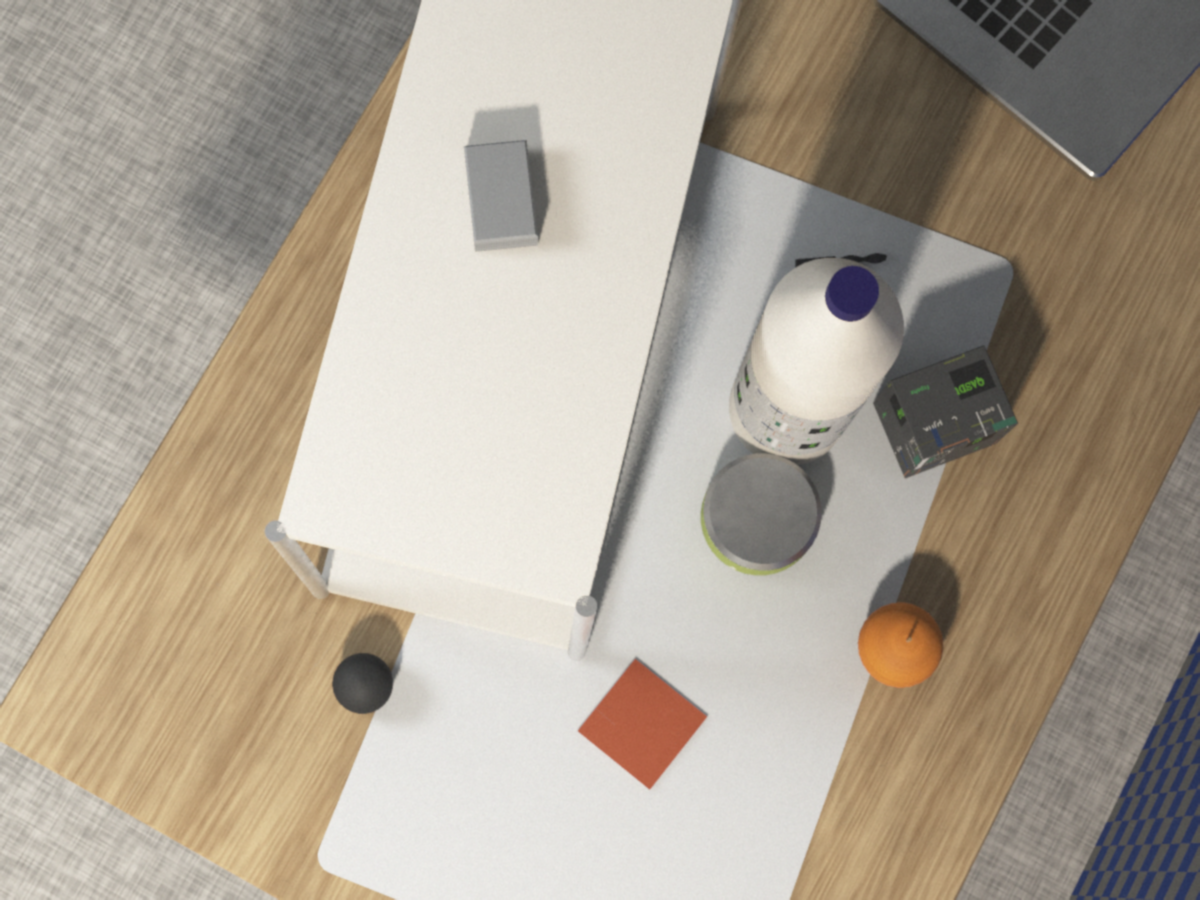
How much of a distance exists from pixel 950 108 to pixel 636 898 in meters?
0.64

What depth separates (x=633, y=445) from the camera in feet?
4.86

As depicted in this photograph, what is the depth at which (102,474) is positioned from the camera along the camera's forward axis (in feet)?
7.06

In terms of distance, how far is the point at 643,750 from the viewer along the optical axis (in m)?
1.43

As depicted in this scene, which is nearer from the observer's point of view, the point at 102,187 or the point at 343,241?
the point at 343,241

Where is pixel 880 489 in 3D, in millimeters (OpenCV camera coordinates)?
(206, 29, 1481)

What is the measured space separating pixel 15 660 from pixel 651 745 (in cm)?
93.5

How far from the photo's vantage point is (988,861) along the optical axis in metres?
2.10

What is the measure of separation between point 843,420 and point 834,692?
21.7cm

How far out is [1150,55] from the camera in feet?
5.07

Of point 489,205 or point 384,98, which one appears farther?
point 384,98

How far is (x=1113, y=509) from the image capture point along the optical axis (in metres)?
1.49

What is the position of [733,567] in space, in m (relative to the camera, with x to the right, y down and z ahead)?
(0.096, 0.085, 1.453)

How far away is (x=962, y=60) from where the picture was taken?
153.9 centimetres

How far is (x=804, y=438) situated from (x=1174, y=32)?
46.3 centimetres

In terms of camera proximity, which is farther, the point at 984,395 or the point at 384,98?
the point at 384,98

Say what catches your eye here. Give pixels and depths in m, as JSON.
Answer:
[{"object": "box", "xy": [944, 411], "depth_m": 1.419}, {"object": "ball", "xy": [362, 683], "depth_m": 1.397}]

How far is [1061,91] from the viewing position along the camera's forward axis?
153.7 cm
